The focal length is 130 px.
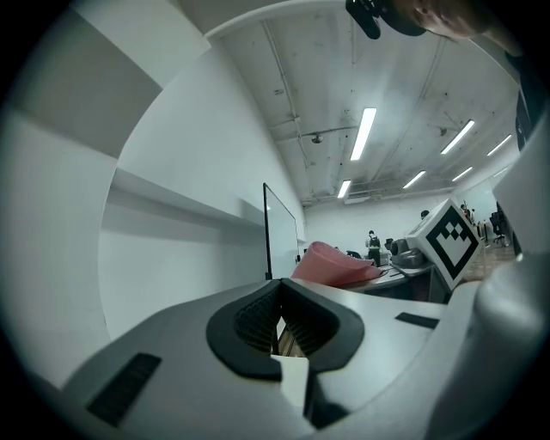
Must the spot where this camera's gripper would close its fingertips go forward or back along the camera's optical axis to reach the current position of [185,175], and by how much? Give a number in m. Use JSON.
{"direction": "forward", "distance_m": 0.296}

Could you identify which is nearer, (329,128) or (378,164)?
(329,128)

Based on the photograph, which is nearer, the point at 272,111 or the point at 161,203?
the point at 161,203

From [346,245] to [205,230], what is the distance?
5302mm

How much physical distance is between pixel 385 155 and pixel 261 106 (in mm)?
3612

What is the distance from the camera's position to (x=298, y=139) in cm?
200.1

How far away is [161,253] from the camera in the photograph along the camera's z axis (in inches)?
15.87

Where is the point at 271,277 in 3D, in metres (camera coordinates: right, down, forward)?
(-0.034, 0.347, 0.695)

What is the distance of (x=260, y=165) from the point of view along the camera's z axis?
1.283 metres

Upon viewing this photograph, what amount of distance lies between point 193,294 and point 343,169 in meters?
4.310

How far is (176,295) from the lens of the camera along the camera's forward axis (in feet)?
1.367

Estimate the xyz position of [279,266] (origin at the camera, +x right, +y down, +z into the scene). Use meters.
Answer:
(0.019, 0.361, 0.886)

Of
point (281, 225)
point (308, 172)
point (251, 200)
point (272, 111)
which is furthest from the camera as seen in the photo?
point (308, 172)

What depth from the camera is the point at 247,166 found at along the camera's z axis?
3.199 ft

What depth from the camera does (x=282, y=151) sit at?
2461 millimetres

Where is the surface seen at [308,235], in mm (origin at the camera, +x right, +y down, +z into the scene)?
(1301, 781, 5290)

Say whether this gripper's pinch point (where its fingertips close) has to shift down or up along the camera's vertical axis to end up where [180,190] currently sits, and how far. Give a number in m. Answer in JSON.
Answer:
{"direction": "up", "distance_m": 0.145}

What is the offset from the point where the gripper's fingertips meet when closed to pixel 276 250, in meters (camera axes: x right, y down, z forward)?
(-0.013, 0.180, 0.755)

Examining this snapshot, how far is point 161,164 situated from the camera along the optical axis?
0.314 m

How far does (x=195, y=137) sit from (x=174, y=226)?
0.405m

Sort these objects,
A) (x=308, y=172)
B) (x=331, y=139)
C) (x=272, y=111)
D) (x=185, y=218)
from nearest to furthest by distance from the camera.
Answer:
(x=185, y=218)
(x=272, y=111)
(x=331, y=139)
(x=308, y=172)

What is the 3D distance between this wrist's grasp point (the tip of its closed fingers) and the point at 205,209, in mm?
566

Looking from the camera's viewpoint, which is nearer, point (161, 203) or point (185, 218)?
point (161, 203)

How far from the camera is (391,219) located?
14.600 feet

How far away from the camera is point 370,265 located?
0.413ft

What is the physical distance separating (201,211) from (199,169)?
209 millimetres

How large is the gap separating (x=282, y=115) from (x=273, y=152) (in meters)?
0.577
